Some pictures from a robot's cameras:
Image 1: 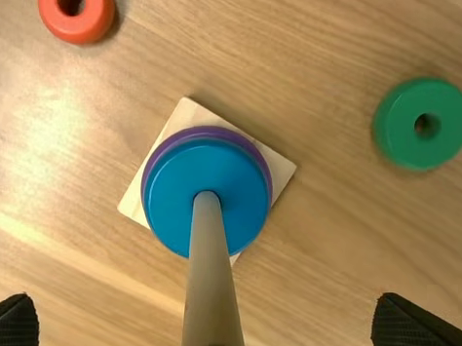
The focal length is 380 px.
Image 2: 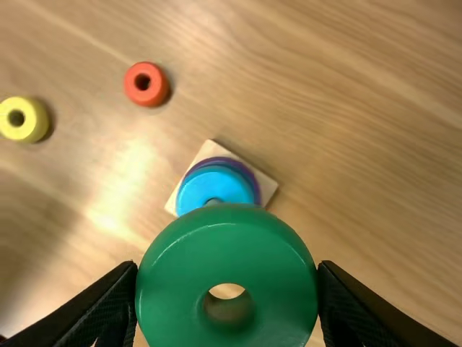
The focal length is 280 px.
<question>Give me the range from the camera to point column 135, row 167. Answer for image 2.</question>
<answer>30.0 centimetres from the camera.</answer>
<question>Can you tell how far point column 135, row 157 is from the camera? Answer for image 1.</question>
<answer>It's about 24.9 centimetres away.</answer>
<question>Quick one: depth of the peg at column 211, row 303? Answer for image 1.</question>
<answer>Its depth is about 9.2 centimetres.</answer>
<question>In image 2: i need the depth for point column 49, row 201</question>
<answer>It's 30.7 centimetres away.</answer>
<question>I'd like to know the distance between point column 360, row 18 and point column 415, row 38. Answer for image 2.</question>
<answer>I get 5.8 centimetres.</answer>
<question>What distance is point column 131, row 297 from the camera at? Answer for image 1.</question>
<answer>It's about 26.7 centimetres away.</answer>
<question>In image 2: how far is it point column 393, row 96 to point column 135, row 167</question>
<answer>Just about 27.7 centimetres.</answer>
